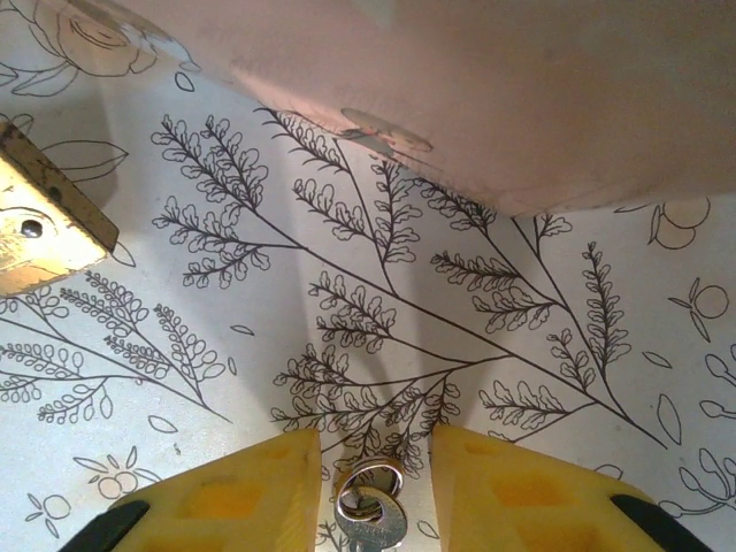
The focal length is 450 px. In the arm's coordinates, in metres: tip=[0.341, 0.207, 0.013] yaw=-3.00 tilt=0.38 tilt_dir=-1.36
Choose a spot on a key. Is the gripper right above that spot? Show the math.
Key: at (370, 521)
Spot straight below the gripper: (377, 444)
Offset right in the image ≈ -0.002 m
Offset up in the image ≈ -0.018 m
Image right, in the arm's axes = (cos(yaw), sin(yaw)) = (cos(-3.00), sin(-3.00)) = (-0.990, -0.141)
Image up, in the arm's axes = (-sin(yaw), cos(yaw)) = (0.141, -0.990)
Move = offset right * image right + offset up * image up = -0.002 * (-0.990, -0.141) + (-0.018) * (0.141, -0.990) = (-0.001, 0.018) m
New position = tip + move = (0.341, 0.207) + (-0.001, 0.018) = (0.340, 0.225) m
Distance to move = sqrt((-0.001)^2 + 0.018^2) = 0.018 m
Lined up (within 0.02 m)? 0.018 < 0.02, so yes
